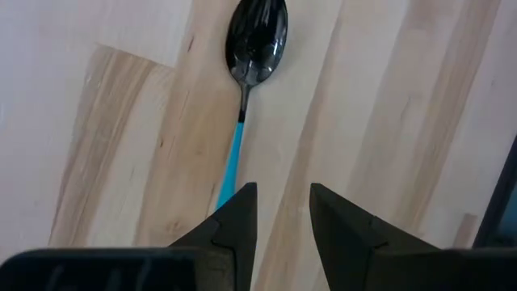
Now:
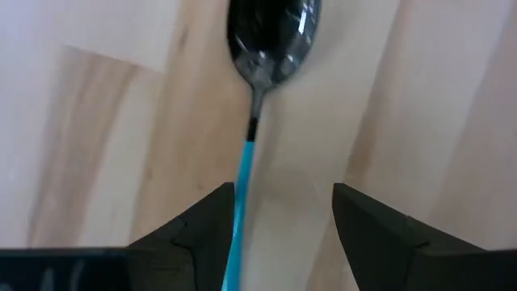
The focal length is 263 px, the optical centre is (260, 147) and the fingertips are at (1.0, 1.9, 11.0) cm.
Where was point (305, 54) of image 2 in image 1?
[276, 65]
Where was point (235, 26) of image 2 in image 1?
[234, 44]
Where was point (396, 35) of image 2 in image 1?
[332, 54]
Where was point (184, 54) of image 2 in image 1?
[190, 57]
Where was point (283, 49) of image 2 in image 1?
[263, 62]
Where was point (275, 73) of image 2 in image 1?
[258, 77]
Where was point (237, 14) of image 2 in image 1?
[235, 36]
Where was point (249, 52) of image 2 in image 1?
[241, 62]
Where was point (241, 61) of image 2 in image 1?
[237, 68]
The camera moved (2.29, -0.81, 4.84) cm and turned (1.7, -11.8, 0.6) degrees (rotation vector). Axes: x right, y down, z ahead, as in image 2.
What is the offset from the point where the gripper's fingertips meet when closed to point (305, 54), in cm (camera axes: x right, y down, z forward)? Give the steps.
Match in image 1: (276, 65)
Lens distortion: small
Without the rotation = (276, 65) rotated by (-1.7, 11.8, -0.6) degrees = (331, 70)
Parallax in x = 331 − 305 = 26 px
Pixels from centre = 331 − 260 = 71 px
Depth = (focal length × move right − pixels from centre × move ahead) / parallax = (263 × 2.29 − 71 × 4.84) / 26 = (602.27 − 343.64) / 26 = 258.63 / 26 = 9.9 cm
Right of the camera = (x − centre x) × depth / focal length = (305 − 260) × 9.9 / 263 = 1.7 cm
Down from the camera = (y − centre y) × depth / focal length = (54 − 147) × 9.9 / 263 = -3.5 cm
Offset = (right, down, depth) − fingertips = (1.7, -3.5, 9.9) − (1.0, 1.9, 11.0) = (0.7, -5.4, -1.1) cm
Between the fingers? no
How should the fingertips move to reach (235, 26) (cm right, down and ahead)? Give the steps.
Match in image 1: (234, 44)
Lens distortion: small
Without the rotation = (234, 44) rotated by (-1.7, 11.8, -0.6) degrees = (287, 53)
Parallax in x = 287 − 235 = 52 px
Pixels from centre = 287 − 260 = 27 px
Depth = (focal length × move right − pixels from centre × move ahead) / parallax = (263 × 2.29 − 27 × 4.84) / 52 = (602.27 − 130.68) / 52 = 471.59 / 52 = 9.1 cm
Right of the camera = (x − centre x) × depth / focal length = (235 − 260) × 9.1 / 263 = -0.9 cm
Down from the camera = (y − centre y) × depth / focal length = (26 − 147) × 9.1 / 263 = -4.2 cm
Offset = (right, down, depth) − fingertips = (-0.9, -4.2, 9.1) − (1.0, 1.9, 11.0) = (-1.9, -6.1, -1.9) cm
Between the fingers? no
